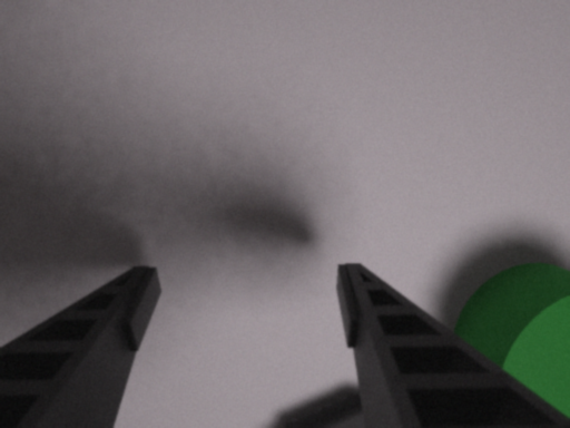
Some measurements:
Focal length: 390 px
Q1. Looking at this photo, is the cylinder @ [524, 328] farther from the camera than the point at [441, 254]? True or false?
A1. false

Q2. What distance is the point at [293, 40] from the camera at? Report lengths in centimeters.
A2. 12.3 cm, roughly.

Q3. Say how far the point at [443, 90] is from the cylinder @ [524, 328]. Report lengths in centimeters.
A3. It's about 8.0 cm.

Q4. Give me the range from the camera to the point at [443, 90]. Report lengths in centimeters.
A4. Estimated at 13.1 cm.

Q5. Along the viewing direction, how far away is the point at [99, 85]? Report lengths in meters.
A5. About 0.118 m from the camera.

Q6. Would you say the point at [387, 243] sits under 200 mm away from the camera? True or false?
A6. true

